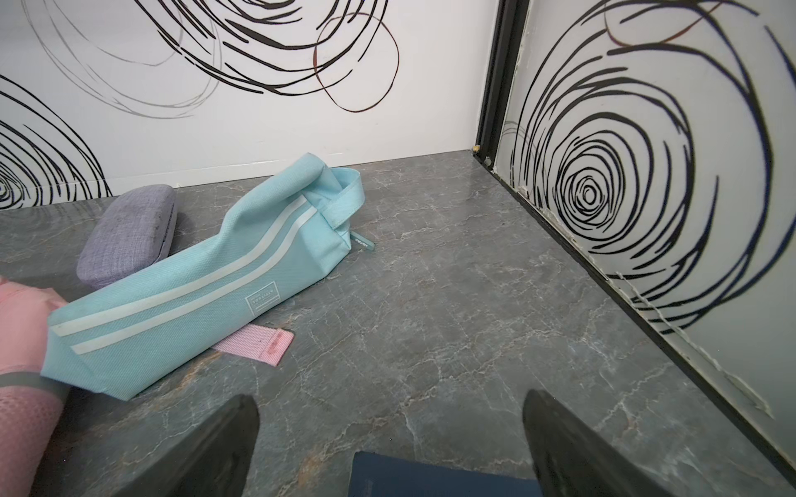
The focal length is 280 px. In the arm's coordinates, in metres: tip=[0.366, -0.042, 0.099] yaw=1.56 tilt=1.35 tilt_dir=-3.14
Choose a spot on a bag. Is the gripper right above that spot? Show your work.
Bag: at (125, 334)
Spot straight below the gripper: (393, 472)
Error right in the picture ≈ -0.157 m
Error up in the picture ≈ 0.057 m
Picture right, in the arm's axes = (cos(yaw), sin(yaw)) = (cos(1.56), sin(1.56)) = (0.011, 1.000)
Picture up, in the arm's axes = (-sin(yaw), cos(yaw)) = (-1.000, 0.011)
Move = error right × picture right + error up × picture up = -0.157 × (0.011, 1.000) + 0.057 × (-1.000, 0.011) = (-0.059, -0.156) m
New position = tip + move = (0.366, -0.042) + (-0.059, -0.156) = (0.307, -0.198) m
Distance to move = √((-0.059)² + (-0.156)²) = 0.167 m
Lined up (within 0.02 m)? 0.167 ≥ 0.02, so no
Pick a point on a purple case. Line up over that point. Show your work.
Purple case: at (131, 237)
Spot straight below the gripper: (393, 472)
Error right in the picture ≈ -0.249 m
Error up in the picture ≈ 0.174 m
Picture right, in the arm's axes = (cos(yaw), sin(yaw)) = (cos(1.56), sin(1.56)) = (0.011, 1.000)
Picture up, in the arm's axes = (-sin(yaw), cos(yaw)) = (-1.000, 0.011)
Move = error right × picture right + error up × picture up = -0.249 × (0.011, 1.000) + 0.174 × (-1.000, 0.011) = (-0.177, -0.247) m
New position = tip + move = (0.366, -0.042) + (-0.177, -0.247) = (0.189, -0.289) m
Distance to move = √((-0.177)² + (-0.247)²) = 0.304 m
Lined up before the move (within 0.02 m)? 0.304 ≥ 0.02, so no
